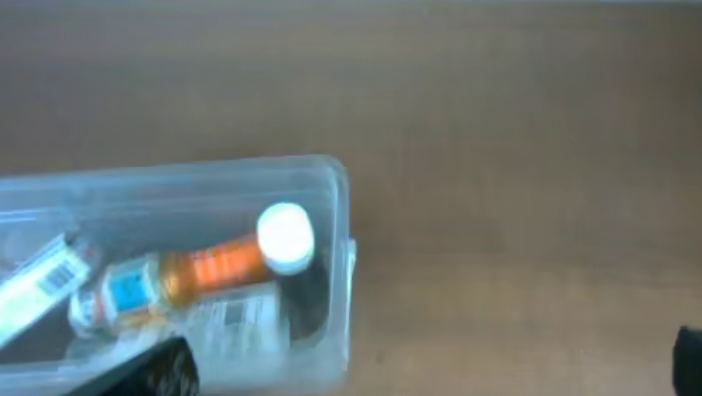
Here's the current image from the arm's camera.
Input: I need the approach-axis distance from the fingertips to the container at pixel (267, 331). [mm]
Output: Approximately 168 mm
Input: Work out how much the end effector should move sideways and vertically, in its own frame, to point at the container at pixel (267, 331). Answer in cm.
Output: 10.0 cm left and 14.1 cm down
